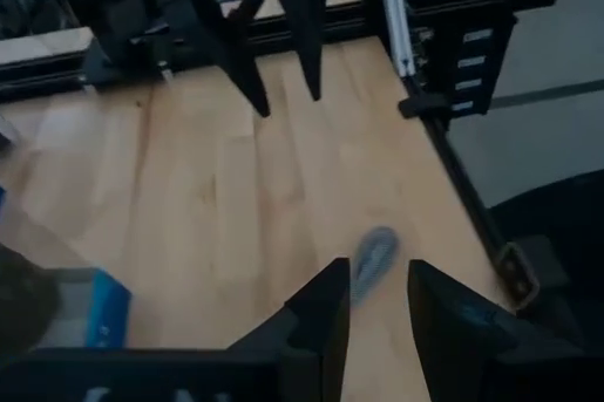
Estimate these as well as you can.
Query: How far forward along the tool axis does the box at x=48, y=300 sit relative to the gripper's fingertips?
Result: Estimated 13.1 cm.
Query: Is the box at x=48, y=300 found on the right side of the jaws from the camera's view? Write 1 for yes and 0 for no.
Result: 0
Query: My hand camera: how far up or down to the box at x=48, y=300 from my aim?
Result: Shift 9.2 cm down to line up.
